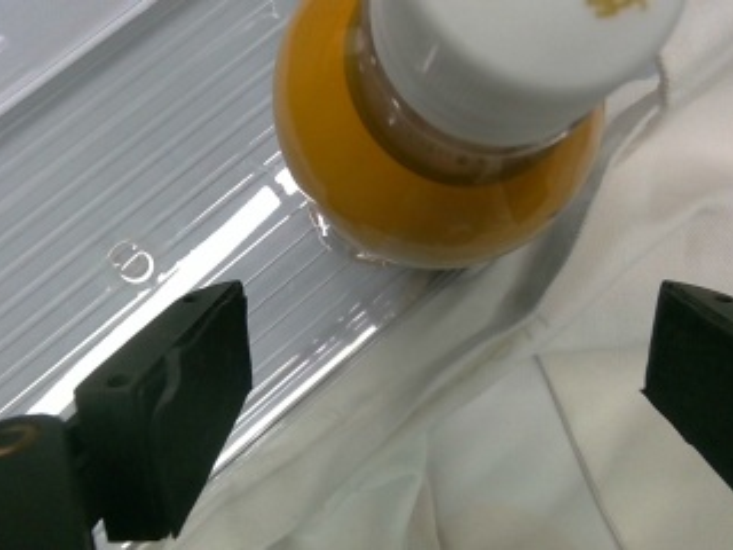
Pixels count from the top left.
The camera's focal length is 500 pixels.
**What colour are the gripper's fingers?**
The gripper's fingers are black.

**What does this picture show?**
It shows a close view from a gripper of a white-capped bottle holding orange liquid, with ridged clear plastic and pale cloth around it.

**Less than 90 mm between the lens and point x=562, y=470?**
nope

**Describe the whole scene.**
A bottle of orange liquid with a white cap stands at the top of the view, at the edge of a clear, ridged plastic surface. Pale, creased fabric covers the area to the lower right. Two dark gripper fingers reach in from the left and right sides.

**is point x=19, y=454 closer than 47 mm to the camera**
nope

**Between point x=117, y=445 and the small orange bottle at x=418, y=195, which is at greater depth?**
the small orange bottle at x=418, y=195

